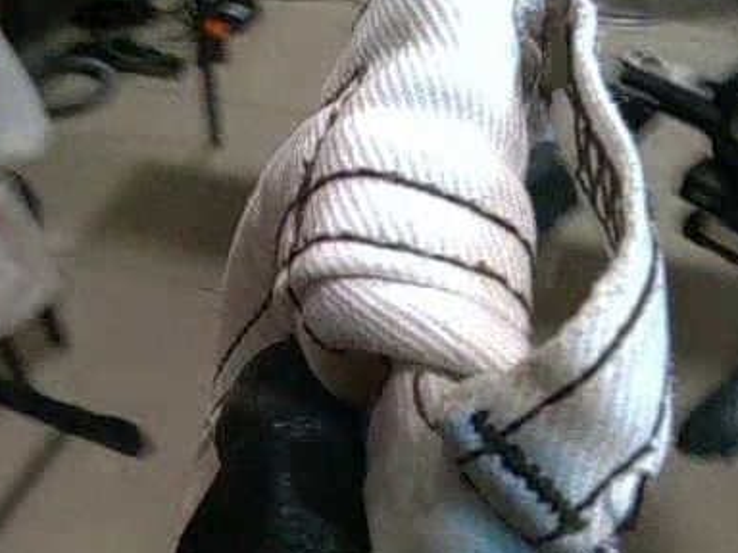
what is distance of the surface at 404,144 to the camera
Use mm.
roughly 72 millimetres
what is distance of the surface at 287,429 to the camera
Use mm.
roughly 66 millimetres
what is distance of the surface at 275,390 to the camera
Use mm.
roughly 69 millimetres
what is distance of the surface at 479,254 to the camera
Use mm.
roughly 67 millimetres
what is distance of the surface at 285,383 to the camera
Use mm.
roughly 70 millimetres
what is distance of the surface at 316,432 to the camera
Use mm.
roughly 66 millimetres
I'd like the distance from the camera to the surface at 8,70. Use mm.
roughly 721 millimetres
